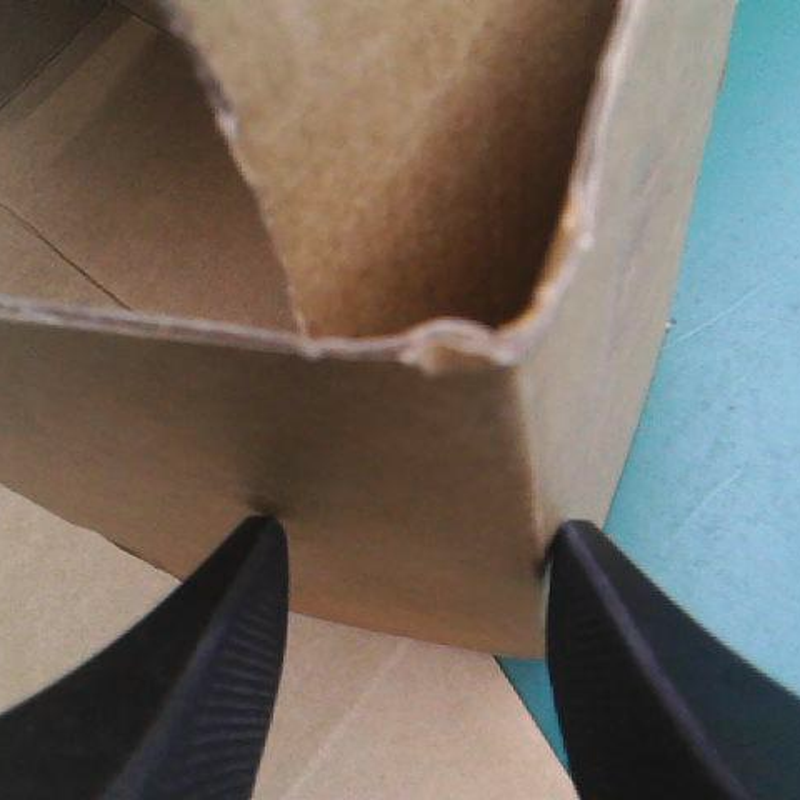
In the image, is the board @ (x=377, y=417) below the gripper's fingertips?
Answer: no
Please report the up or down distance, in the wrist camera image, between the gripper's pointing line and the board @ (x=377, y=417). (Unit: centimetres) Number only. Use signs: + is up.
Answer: 4.0
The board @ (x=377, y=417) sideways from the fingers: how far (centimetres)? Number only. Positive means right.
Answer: -0.4
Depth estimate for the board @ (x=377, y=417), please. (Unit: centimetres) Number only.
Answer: 8.0
